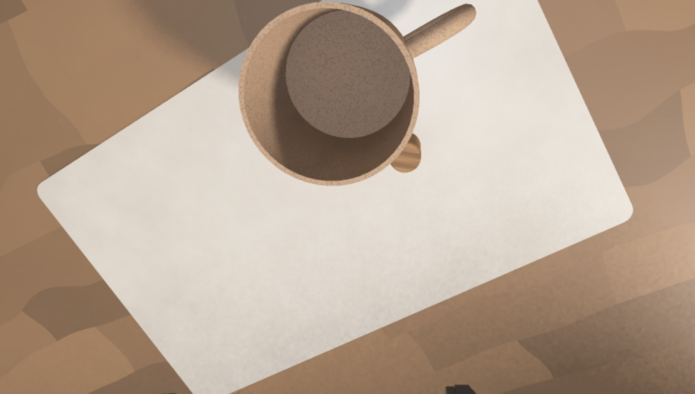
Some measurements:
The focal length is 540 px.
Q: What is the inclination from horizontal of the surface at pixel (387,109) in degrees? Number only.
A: 0
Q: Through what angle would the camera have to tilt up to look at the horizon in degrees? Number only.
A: 69
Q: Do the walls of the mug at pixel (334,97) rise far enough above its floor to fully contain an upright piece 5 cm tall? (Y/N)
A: Y.
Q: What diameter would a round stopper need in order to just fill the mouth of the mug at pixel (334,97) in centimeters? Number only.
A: 9
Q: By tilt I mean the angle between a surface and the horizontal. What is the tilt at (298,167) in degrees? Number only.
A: 89
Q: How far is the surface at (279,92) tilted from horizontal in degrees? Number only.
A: 88
